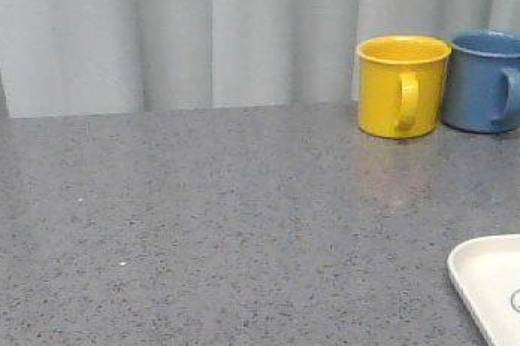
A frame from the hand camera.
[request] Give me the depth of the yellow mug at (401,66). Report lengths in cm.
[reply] It's 58.5 cm away.
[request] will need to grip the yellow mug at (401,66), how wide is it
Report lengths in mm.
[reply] Somewhere near 66 mm.
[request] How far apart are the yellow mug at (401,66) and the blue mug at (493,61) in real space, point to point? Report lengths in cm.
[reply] They're about 7.3 cm apart.
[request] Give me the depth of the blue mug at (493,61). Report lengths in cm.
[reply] I'd estimate 58.5 cm.
